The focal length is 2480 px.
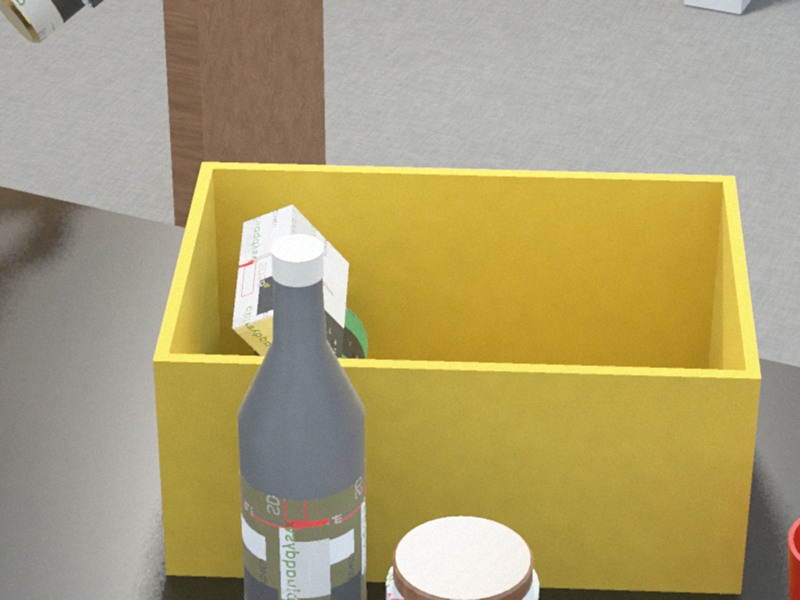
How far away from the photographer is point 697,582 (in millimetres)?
1631

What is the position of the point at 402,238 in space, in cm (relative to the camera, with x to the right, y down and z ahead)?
(0.2, -4.4, 179.6)

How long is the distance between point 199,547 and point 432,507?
6.23 inches

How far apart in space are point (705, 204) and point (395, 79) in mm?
1895

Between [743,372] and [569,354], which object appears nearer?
[743,372]

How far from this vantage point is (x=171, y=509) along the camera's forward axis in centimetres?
162.1

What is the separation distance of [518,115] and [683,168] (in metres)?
0.270

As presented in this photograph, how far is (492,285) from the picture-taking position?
1.813 m

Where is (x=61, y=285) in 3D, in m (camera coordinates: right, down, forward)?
(-0.267, -0.011, 1.963)

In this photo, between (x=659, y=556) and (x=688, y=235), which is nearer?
(x=659, y=556)

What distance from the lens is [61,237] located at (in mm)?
2026

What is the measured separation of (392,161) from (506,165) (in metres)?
0.157

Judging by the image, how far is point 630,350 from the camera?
1.837m

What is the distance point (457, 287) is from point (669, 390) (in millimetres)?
299

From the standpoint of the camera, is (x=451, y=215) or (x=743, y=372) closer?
(x=743, y=372)

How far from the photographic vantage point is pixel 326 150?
344.7 cm

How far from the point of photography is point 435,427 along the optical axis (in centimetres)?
157.6

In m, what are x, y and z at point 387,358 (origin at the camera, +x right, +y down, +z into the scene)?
(-0.009, 0.044, 1.851)

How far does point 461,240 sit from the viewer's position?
5.887 ft

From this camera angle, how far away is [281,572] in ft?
4.922

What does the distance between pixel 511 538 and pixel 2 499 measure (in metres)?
0.426
